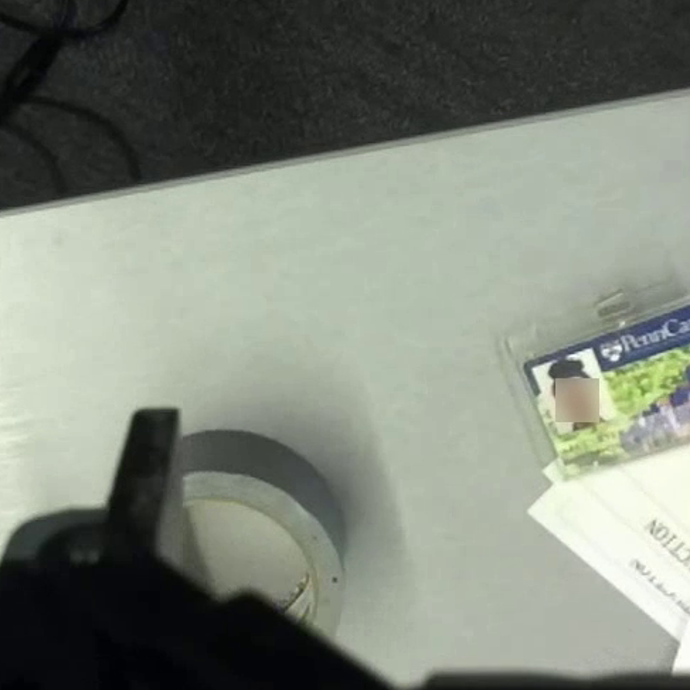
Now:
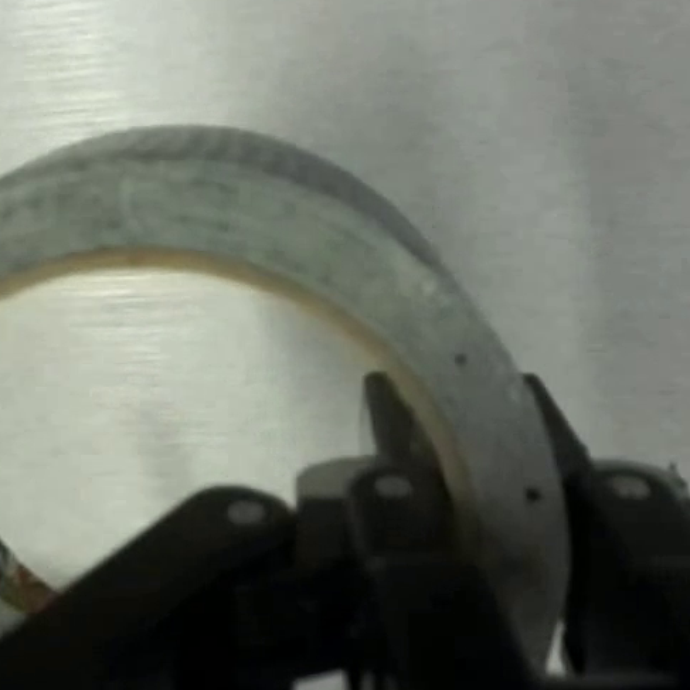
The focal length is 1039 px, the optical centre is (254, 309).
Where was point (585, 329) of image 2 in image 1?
[275, 425]
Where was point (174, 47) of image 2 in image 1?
[43, 304]
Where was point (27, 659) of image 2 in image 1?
on the gripper
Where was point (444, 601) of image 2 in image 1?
on the gripper
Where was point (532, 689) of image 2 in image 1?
on the gripper
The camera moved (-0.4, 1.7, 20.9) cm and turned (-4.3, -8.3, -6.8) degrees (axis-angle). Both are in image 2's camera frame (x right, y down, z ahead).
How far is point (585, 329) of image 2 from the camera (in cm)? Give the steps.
In image 1: (275, 425)
Lens distortion: small
With the camera's turn undone = (275, 425) rotated by (4.3, 8.3, 6.8) degrees = (417, 358)
Parallax in x = 417 − 585 = -168 px
Pixels from centre = 417 − 254 = 163 px
Depth = (focal length × move right − pixels from centre × move ahead) / parallax = (1039 × (-0.4) − 163 × 20.9) / (-168) = (-415.6 − 3406.7) / (-168) = -3822.3 / (-168) = 22.8 cm
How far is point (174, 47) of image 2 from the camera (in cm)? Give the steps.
In image 1: (43, 304)
Lens distortion: small
With the camera's turn undone = (43, 304) rotated by (4.3, 8.3, 6.8) degrees = (202, 211)
Parallax in y = 211 − 47 = 164 px
Pixels from centre = 211 − 309 = -98 px
Depth = (focal length × move down − pixels from centre × move ahead) / parallax = (1039 × 1.7 − (-98) × 20.9) / 164 = (1766.3 − (-2048.2)) / 164 = 3814.5 / 164 = 23.3 cm
